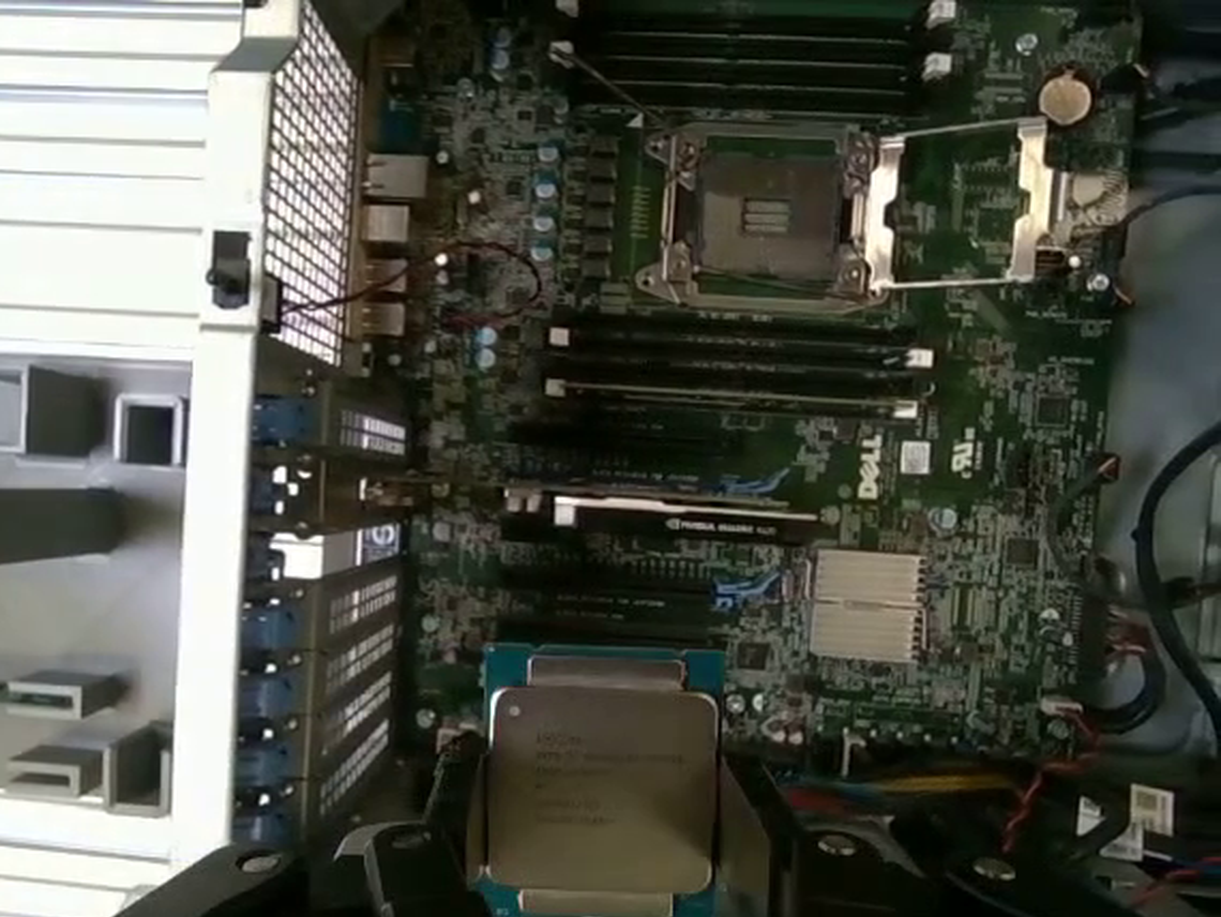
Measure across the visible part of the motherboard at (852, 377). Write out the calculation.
Physical span ≈ 30.2 cm
Edge pixels: (380, 377), (1110, 377)
Apparent span = 1110 - 380 = 730 px
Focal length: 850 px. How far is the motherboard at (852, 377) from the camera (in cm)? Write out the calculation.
Distance = focal length · physical span / apparent span = 850 · 30.2 / 730 = 35.2 cm
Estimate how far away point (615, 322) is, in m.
0.351
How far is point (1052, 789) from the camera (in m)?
0.305
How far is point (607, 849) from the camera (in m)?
0.159
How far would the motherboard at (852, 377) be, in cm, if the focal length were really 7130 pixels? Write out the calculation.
Distance = focal length · physical span / apparent span = 7130 · 30.2 / 730 = 295.0 cm
